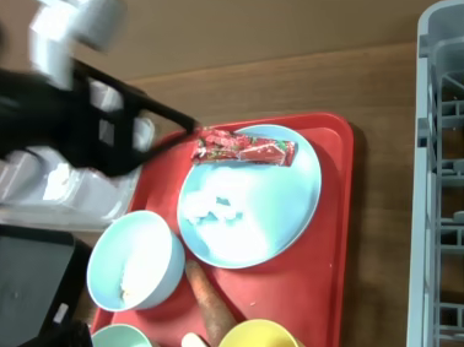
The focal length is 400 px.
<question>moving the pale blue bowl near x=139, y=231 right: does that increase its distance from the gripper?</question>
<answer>no</answer>
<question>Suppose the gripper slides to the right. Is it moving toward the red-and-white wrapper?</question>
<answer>no</answer>
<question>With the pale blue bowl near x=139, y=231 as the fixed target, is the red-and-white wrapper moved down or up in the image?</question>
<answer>down</answer>
